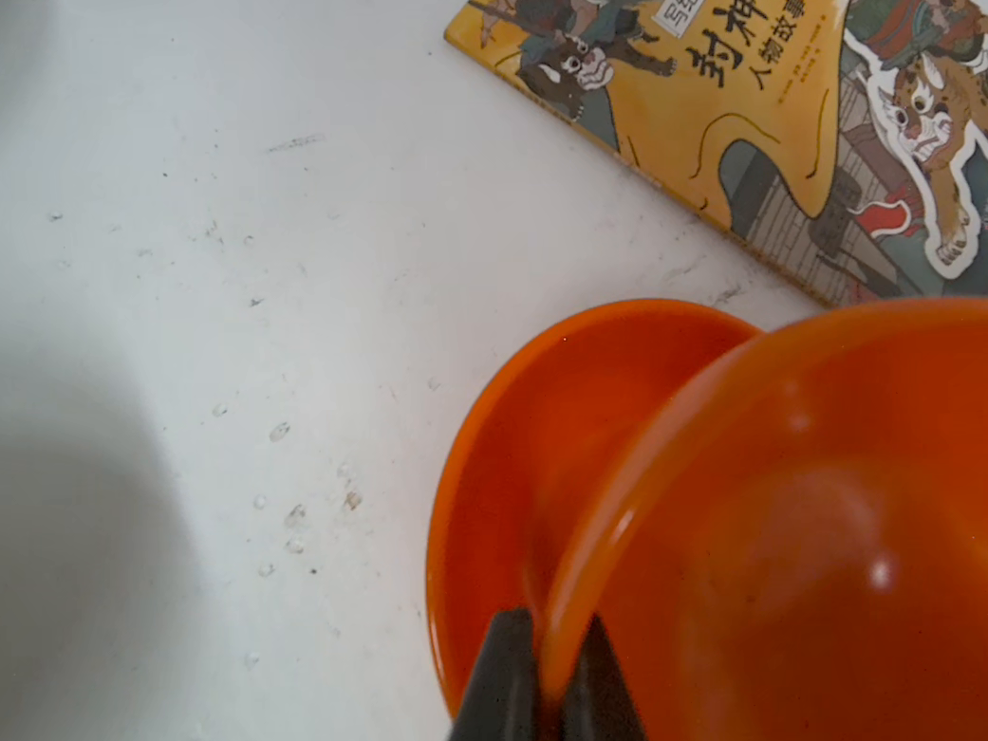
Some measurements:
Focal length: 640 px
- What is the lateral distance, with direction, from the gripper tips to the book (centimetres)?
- Right by 7.2 centimeters.
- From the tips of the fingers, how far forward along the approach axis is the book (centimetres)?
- 21.8 centimeters.
